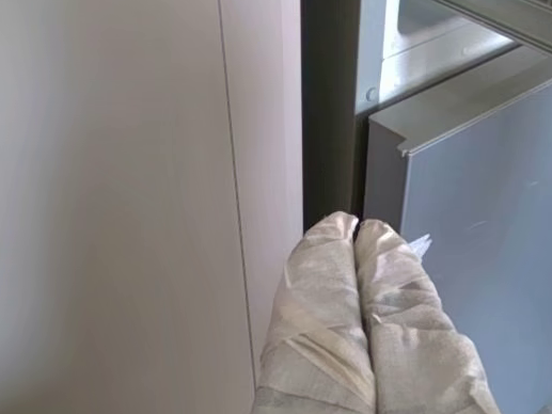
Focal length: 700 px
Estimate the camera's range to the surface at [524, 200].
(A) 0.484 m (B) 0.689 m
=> B
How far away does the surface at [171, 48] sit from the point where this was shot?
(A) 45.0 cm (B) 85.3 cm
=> A
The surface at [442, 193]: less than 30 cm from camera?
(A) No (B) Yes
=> A
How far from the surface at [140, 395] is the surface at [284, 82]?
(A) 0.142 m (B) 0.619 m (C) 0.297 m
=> C
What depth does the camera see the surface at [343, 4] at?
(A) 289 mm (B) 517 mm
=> B
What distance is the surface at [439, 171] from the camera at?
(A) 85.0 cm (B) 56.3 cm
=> B
